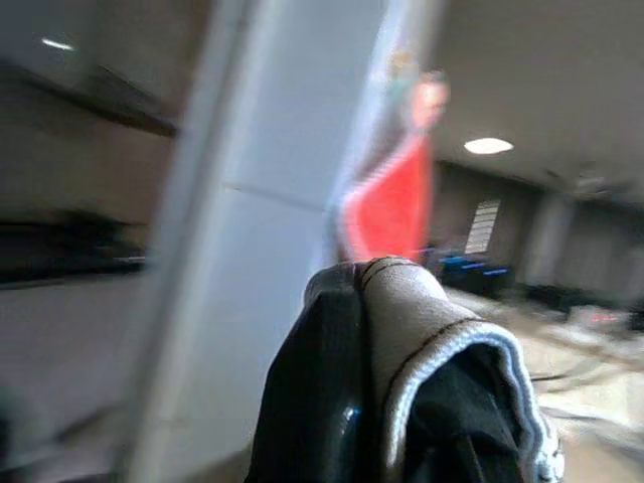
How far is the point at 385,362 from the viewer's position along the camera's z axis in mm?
61

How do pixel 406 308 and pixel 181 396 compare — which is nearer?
pixel 406 308

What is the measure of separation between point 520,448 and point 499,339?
0.019m

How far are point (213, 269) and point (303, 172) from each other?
14.8 cm

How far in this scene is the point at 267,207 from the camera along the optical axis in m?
0.454

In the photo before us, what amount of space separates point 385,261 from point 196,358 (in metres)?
0.414

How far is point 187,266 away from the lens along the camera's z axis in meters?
0.469

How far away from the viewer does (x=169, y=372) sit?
17.84 inches

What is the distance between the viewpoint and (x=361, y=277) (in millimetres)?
90

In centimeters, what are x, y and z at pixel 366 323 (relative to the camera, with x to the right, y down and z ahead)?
(0.7, 1.4, 7.2)

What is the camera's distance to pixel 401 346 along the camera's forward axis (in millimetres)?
61

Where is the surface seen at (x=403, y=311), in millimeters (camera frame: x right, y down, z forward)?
(13, 12, 68)

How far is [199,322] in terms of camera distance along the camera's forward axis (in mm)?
455

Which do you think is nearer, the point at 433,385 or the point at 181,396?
the point at 433,385

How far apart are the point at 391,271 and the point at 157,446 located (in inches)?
19.14

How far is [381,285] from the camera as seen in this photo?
0.080 m

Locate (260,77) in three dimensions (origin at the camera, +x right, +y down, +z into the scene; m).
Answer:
(-0.074, -0.189, 0.470)

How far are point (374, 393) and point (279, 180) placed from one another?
1.378ft

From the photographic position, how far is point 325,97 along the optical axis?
0.461 metres
